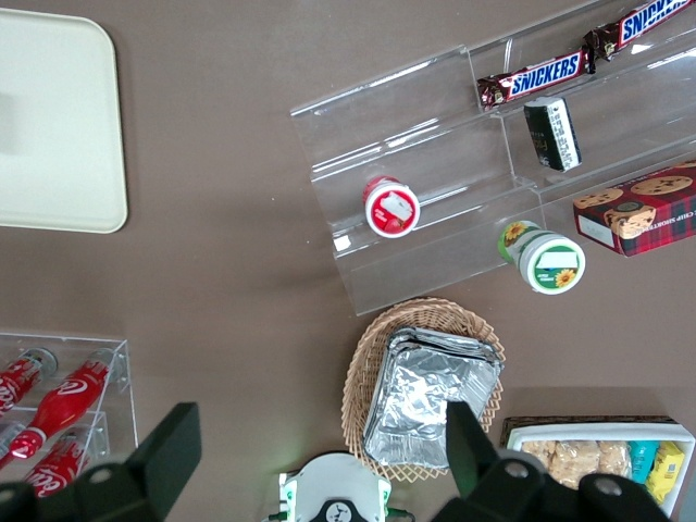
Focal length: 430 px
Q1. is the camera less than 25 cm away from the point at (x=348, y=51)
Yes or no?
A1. no

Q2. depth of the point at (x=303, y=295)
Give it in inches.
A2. 24.6 in

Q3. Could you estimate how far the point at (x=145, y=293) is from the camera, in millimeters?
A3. 614 mm

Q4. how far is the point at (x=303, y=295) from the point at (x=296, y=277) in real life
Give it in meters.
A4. 0.029 m

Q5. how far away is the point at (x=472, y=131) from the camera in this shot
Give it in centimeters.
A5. 56.1 cm

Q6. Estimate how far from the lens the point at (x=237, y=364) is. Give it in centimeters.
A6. 65.4 cm

